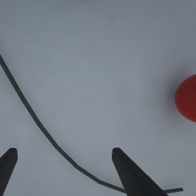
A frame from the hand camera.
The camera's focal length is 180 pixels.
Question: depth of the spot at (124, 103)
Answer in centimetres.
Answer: Approximately 24.4cm

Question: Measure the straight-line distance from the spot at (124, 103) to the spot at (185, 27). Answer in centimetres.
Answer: Approximately 13.7cm

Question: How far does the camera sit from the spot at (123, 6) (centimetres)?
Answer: Approximately 23.3cm

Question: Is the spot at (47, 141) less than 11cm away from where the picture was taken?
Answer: Nope

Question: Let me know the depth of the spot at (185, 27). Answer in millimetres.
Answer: Approximately 278mm

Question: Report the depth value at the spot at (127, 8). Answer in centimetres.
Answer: Approximately 23.5cm

